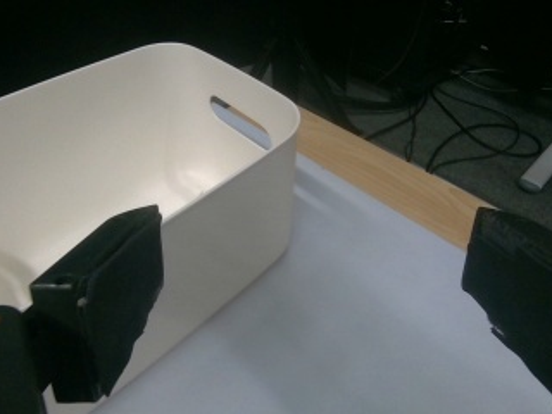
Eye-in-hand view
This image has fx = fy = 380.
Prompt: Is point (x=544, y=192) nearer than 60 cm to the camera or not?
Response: No.

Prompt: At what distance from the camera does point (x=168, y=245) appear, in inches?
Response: 8.2 in.

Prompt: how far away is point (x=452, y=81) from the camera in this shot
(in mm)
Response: 1729 mm.

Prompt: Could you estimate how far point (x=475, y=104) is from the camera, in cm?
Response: 160.9 cm.

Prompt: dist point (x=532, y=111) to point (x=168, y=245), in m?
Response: 1.817 m.

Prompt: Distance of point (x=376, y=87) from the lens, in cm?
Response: 166.3 cm.

